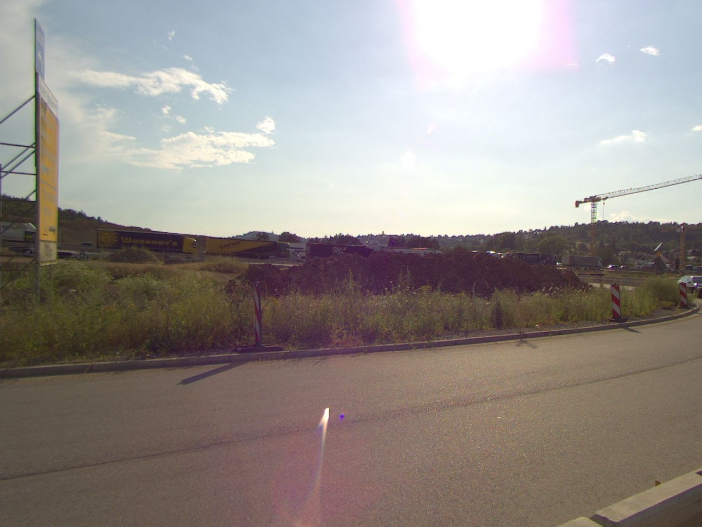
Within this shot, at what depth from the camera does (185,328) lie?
9.33 m

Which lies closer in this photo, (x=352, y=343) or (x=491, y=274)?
(x=352, y=343)

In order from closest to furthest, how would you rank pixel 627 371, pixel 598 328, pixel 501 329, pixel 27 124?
pixel 627 371
pixel 27 124
pixel 501 329
pixel 598 328

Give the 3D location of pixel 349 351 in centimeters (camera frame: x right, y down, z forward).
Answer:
(-2, 159, 913)

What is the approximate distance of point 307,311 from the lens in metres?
10.3

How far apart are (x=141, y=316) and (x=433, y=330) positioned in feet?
20.9

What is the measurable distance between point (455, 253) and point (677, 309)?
38.4 feet

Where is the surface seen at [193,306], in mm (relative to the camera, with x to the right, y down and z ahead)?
(-2976, 790, 9462)

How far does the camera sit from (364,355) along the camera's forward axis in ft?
28.9

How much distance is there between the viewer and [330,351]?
9106 millimetres

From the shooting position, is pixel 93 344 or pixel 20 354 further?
pixel 93 344

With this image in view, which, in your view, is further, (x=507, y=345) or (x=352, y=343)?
(x=507, y=345)

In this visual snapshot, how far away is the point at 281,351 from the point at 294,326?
161 cm

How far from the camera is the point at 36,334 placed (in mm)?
8684

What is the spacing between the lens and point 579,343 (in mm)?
10331

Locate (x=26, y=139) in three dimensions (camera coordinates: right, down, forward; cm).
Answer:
(-678, -248, 1068)

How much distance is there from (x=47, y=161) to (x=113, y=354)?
16.7 feet

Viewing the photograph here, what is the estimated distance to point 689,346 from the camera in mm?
10059

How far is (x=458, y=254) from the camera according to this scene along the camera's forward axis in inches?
1104

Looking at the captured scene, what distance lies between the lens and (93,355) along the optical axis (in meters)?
7.79

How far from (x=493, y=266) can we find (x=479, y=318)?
1687 centimetres

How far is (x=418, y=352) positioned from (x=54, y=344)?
6377mm

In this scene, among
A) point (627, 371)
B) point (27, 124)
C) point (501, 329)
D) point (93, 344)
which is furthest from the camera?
point (501, 329)
